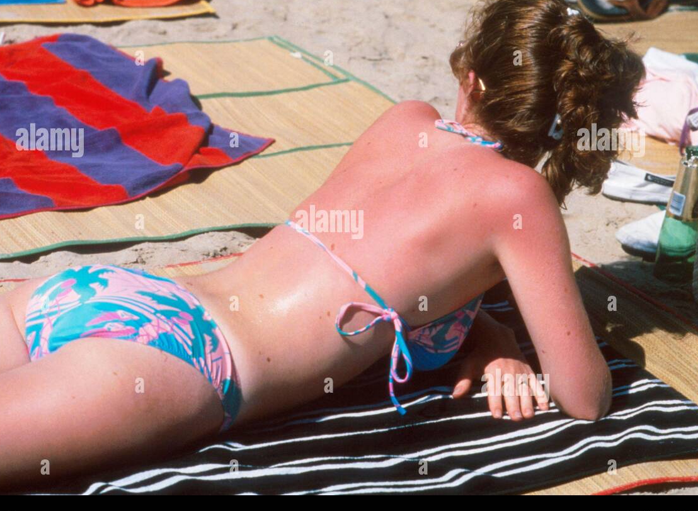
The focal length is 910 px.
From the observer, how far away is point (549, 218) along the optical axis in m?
1.95

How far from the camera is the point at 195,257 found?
3.08 metres

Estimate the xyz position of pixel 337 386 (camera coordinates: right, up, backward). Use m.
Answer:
(-0.03, -0.31, -2.18)

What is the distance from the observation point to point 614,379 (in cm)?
247

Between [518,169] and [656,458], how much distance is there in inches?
33.3

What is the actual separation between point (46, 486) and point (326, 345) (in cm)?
64

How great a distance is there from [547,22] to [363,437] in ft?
3.46

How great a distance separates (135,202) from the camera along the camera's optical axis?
10.8 feet

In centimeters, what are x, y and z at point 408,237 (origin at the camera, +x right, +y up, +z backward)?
(13, 4, -195)

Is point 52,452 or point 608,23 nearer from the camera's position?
point 52,452

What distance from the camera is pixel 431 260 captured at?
1.98 m

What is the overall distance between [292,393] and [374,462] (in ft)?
0.84

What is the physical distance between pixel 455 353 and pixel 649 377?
0.53 m

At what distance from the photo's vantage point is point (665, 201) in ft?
12.0

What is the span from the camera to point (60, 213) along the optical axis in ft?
10.4

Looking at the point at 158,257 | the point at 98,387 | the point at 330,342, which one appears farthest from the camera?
the point at 158,257

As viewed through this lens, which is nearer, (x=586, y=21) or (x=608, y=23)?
(x=586, y=21)

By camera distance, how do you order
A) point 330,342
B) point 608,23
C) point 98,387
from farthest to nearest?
point 608,23, point 330,342, point 98,387

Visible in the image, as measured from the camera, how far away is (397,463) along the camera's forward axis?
6.89 ft

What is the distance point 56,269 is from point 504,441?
1.56m

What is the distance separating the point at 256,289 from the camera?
1.96 metres

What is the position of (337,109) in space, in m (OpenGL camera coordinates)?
(-0.05, 0.67, -4.18)
